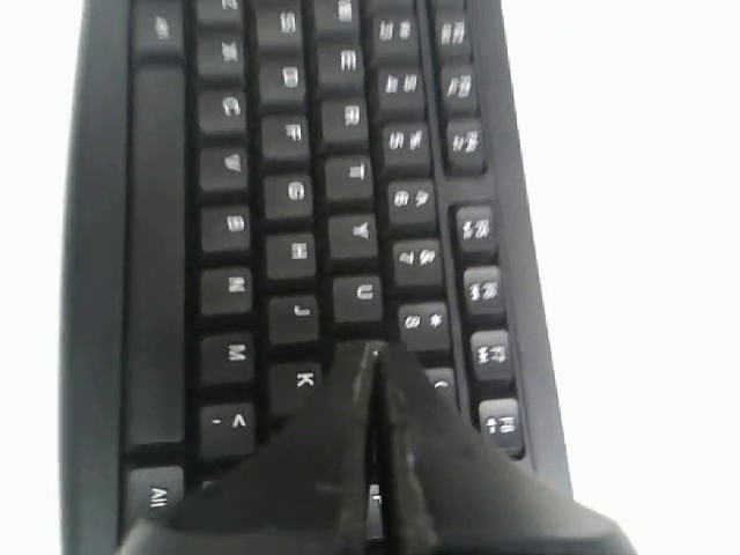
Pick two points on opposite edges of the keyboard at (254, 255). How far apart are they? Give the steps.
Real span: about 14.2 cm
Edge pixels: (64, 281), (528, 218)
Span in pixels = sqrt((528 - 64)^2 + (281 - 218)^2) = 468 px
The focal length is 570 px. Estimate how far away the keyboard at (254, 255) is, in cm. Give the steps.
Depth = focal length * real span / span in pixels = 570 * 14.2 / 468 = 17.3 cm
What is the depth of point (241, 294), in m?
0.167
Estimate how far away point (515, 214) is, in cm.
18.0
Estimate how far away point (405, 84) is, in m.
0.186
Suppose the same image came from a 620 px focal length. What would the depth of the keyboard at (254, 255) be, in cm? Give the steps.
Depth = focal length * real span / span in pixels = 620 * 14.2 / 468 = 18.8 cm
